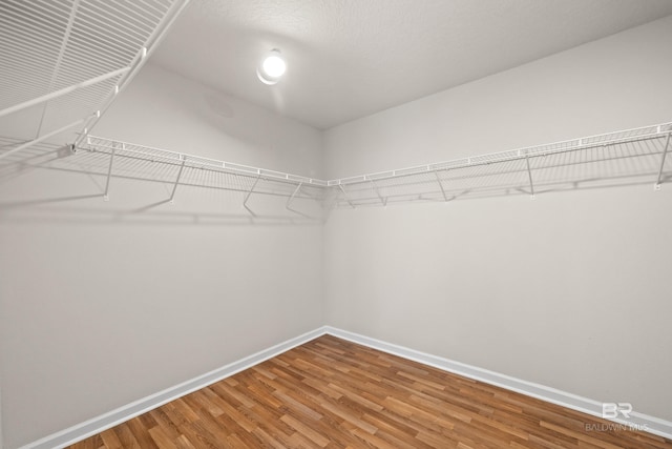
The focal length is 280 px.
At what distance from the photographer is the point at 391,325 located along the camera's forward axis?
2.75 m

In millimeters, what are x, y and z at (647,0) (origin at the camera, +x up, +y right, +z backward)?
(1215, 1692, -1530)

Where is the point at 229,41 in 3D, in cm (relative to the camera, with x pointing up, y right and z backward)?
(116, -68, -179)

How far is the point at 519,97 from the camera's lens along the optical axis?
210 centimetres

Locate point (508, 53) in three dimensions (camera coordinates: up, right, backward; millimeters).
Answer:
(1185, 1195, -1949)

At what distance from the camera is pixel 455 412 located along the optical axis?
6.00 ft

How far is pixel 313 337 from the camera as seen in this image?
3.09 m

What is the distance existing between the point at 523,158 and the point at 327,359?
2290 millimetres

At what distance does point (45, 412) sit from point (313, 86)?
2.73 m

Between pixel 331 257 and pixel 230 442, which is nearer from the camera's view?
pixel 230 442

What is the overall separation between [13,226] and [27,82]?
2.87 feet

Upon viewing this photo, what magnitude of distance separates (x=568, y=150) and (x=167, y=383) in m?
3.07

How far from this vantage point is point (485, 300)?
2.21m

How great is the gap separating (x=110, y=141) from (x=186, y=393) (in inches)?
70.1

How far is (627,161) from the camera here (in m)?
1.74

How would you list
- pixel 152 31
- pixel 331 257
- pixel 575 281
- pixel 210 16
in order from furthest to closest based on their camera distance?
pixel 331 257 > pixel 575 281 > pixel 210 16 > pixel 152 31

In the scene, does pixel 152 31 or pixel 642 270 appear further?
pixel 642 270

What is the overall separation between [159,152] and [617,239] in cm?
306

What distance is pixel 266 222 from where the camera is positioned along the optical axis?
270 centimetres

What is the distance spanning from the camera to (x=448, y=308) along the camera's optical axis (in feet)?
7.87

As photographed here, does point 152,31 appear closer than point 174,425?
Yes

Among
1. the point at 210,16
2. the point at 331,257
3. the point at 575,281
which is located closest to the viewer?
the point at 210,16

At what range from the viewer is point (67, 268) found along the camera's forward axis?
1.63m
